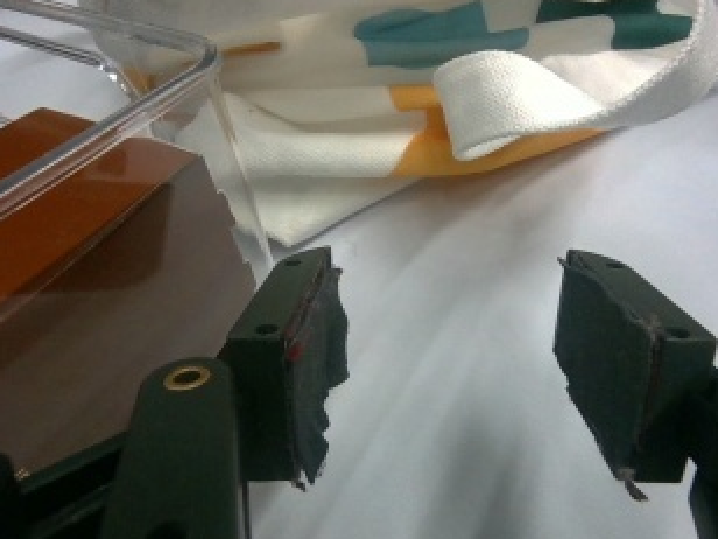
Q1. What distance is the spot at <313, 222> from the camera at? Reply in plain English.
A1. In this image, the depth of the spot at <313, 222> is roughly 16.8 cm.

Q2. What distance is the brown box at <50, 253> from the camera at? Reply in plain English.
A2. In this image, the depth of the brown box at <50, 253> is roughly 8.8 cm.

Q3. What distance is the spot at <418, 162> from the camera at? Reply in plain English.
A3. In this image, the depth of the spot at <418, 162> is roughly 15.7 cm.

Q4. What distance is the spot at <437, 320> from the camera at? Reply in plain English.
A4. In this image, the depth of the spot at <437, 320> is roughly 14.6 cm.

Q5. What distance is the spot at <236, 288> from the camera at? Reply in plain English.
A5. In this image, the depth of the spot at <236, 288> is roughly 12.0 cm.

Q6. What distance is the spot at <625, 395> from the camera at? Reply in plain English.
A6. In this image, the depth of the spot at <625, 395> is roughly 7.4 cm.

